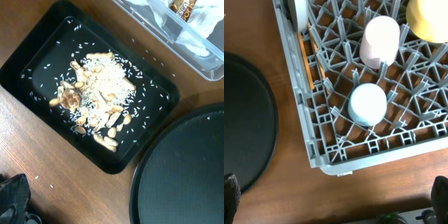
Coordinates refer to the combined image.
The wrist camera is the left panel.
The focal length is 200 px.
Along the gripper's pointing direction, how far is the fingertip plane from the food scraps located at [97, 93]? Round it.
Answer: 28cm.
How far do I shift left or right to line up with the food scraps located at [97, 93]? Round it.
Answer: 6cm to the left.
